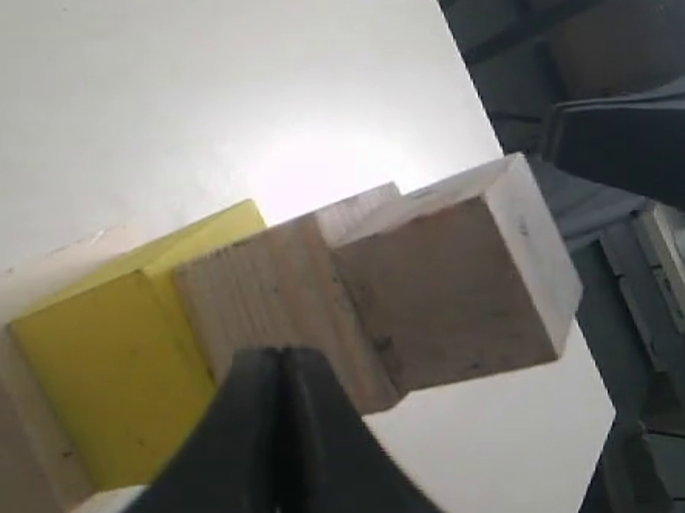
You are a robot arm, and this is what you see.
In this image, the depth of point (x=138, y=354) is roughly 0.7ft.
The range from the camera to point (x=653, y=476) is 8.2ft.
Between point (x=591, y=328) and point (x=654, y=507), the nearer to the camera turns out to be point (x=654, y=507).
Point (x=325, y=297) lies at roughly 0.6ft from the camera.
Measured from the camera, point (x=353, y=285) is 0.6ft away.
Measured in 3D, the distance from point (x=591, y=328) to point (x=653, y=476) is 2.7ft.
